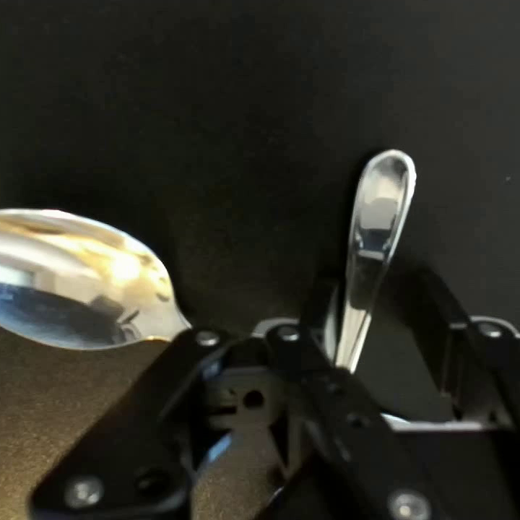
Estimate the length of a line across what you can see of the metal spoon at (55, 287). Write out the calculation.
True span ≈ 3.5 cm
Edge pixels: (40, 342), (76, 215)
Span in the image = √((76 − 40)² + (342 − 215)²) = 132 px
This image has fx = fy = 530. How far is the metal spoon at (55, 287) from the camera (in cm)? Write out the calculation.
Distance from the camera = focal length × true span / span in the image = 530 × 3.5 / 132 = 14.1 cm
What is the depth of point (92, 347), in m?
0.145
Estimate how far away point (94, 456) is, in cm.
8.6
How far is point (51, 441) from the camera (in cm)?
17.5
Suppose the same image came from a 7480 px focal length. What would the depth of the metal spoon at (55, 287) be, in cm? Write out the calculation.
Distance from the camera = focal length × true span / span in the image = 7480 × 3.5 / 132 = 198.3 cm
